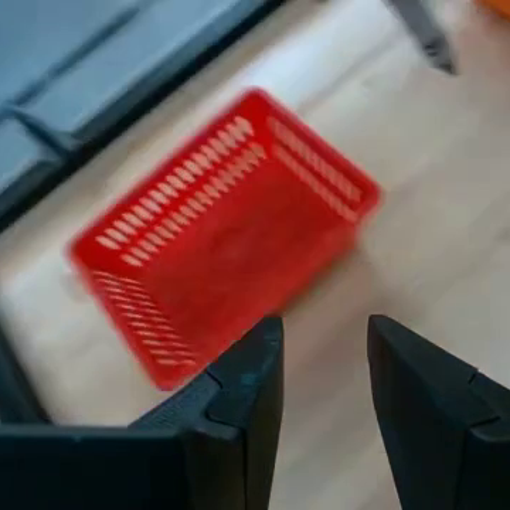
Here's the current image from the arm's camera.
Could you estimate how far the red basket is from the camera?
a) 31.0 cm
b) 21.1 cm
a) 31.0 cm
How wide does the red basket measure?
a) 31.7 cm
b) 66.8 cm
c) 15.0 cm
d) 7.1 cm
c) 15.0 cm
